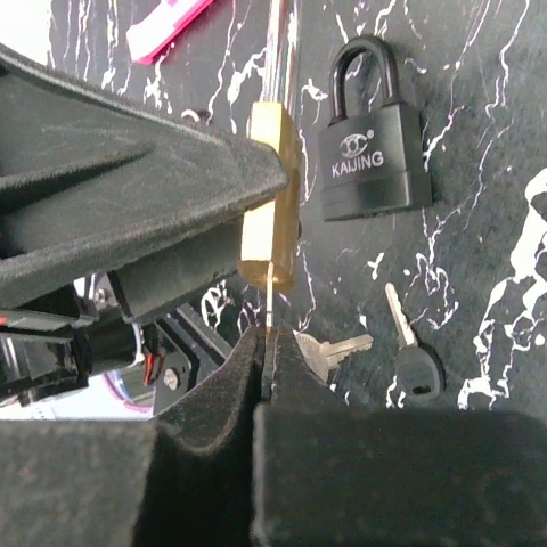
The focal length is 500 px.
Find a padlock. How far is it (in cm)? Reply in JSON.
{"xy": [372, 154], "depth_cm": 23.1}
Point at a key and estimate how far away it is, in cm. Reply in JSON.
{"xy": [415, 365], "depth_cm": 25.9}
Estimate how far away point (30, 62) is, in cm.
12.5
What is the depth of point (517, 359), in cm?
22.4
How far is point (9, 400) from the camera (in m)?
0.39
